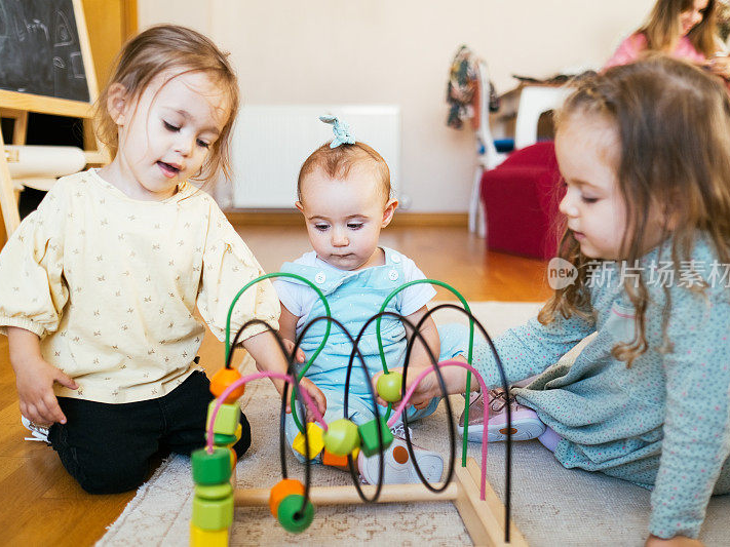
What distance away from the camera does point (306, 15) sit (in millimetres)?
4293

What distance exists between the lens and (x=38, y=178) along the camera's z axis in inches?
80.8

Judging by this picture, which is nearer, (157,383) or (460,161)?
(157,383)

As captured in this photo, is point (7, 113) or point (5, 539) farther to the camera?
point (7, 113)

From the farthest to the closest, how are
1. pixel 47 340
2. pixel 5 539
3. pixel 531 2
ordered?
pixel 531 2 → pixel 47 340 → pixel 5 539

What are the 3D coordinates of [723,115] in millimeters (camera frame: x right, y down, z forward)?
(406, -179, 746)

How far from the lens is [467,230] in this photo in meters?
4.48

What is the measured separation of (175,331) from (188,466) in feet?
0.68

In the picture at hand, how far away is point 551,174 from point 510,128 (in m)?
1.40

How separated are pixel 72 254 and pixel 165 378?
0.24 meters

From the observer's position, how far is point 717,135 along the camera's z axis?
2.43 feet

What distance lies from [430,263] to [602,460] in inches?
77.7

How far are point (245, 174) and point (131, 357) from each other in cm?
354

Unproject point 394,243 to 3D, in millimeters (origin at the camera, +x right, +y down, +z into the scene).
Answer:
(161, -161, 3553)

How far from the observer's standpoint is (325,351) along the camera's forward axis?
3.76 ft

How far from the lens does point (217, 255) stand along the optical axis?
1001 millimetres

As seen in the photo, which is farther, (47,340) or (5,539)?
(47,340)

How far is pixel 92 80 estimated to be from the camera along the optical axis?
2491mm

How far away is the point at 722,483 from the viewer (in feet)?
3.00

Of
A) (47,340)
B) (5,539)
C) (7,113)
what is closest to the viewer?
(5,539)

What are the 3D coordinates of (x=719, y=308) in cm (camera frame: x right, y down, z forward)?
(40, 4, 75)

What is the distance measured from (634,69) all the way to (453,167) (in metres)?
3.83

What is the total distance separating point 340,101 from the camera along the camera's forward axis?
4402mm
